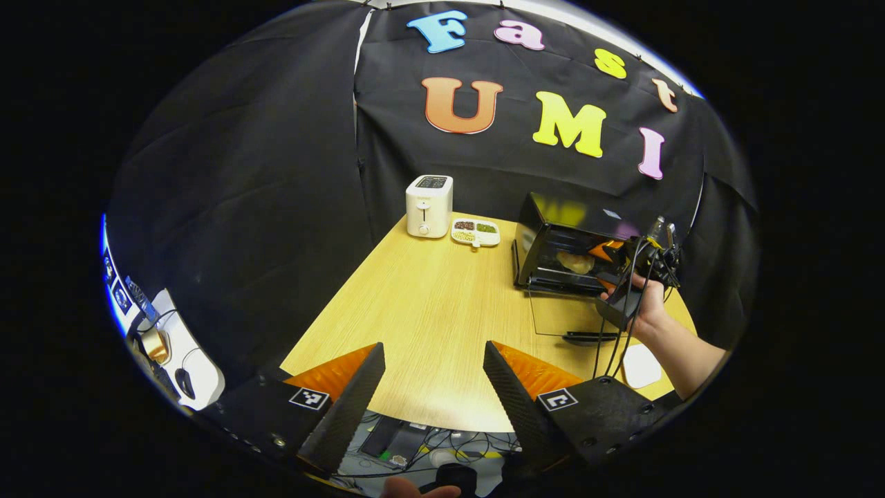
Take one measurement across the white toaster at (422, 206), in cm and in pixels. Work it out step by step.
Physical size ~ 12.4 cm
Endpoints: (406, 206), (451, 206)
Size in the image = 451 - 406 = 45 px
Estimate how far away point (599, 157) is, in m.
0.648
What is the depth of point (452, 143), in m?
0.725
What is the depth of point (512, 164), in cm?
75.2
